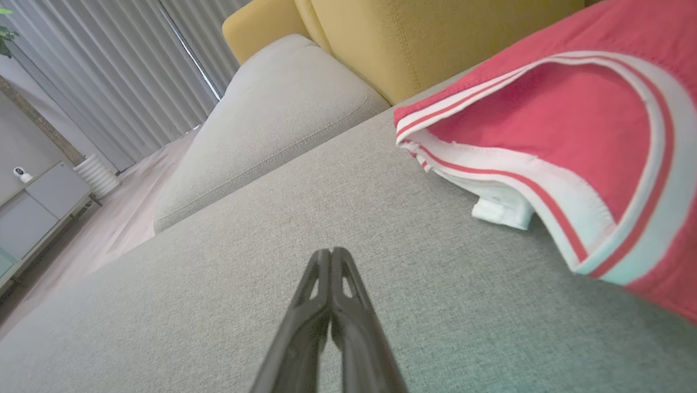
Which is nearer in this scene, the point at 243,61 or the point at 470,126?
the point at 470,126

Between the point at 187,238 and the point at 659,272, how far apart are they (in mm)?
381

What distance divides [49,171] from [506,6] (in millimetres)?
3310

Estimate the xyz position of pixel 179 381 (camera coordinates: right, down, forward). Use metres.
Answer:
(-0.110, 0.119, 0.183)

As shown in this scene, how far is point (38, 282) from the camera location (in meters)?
1.880

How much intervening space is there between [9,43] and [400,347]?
4579 mm

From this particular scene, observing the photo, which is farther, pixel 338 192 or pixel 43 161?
pixel 43 161

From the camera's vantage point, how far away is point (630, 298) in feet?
0.425

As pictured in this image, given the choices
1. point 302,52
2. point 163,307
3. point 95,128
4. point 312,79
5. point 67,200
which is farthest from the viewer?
point 95,128

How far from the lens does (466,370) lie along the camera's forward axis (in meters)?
0.131

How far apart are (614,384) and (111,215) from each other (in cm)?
294.8

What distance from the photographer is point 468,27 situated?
1.587 feet

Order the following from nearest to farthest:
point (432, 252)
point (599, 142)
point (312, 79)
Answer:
1. point (599, 142)
2. point (432, 252)
3. point (312, 79)

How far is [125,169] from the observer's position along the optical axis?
3.722 meters

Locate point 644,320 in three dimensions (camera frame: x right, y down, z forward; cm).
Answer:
(11.7, 4.8, 12.2)

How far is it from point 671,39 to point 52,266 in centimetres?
297.2

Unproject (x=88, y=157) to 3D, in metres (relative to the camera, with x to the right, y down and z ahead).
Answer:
(-2.600, -0.400, 3.001)

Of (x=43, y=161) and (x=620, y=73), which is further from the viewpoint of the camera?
(x=43, y=161)

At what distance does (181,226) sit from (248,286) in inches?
9.40

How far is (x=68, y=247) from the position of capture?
2198 mm

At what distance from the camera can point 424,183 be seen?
235 millimetres

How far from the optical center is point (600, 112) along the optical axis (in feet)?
0.464

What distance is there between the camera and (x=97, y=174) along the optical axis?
299.0cm
